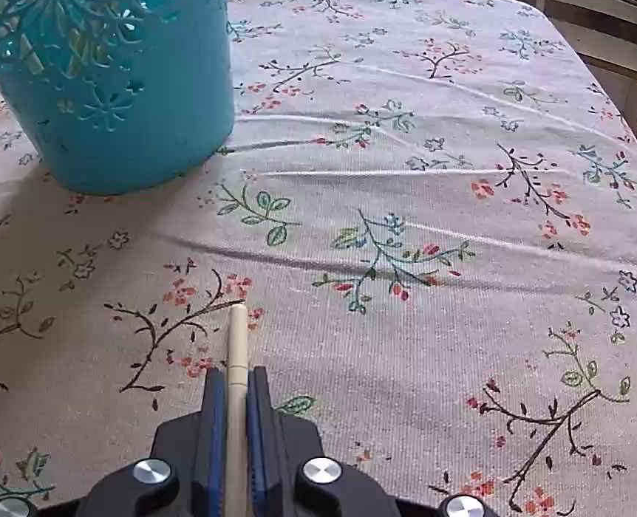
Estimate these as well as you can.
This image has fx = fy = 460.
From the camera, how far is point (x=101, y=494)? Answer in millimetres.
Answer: 64 millimetres
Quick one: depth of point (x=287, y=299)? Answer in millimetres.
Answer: 149 millimetres
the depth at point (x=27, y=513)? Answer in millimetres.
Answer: 55 millimetres
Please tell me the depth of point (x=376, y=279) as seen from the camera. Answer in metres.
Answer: 0.153 metres
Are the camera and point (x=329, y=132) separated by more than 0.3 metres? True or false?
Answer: False
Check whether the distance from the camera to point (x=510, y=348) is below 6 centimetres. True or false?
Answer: False
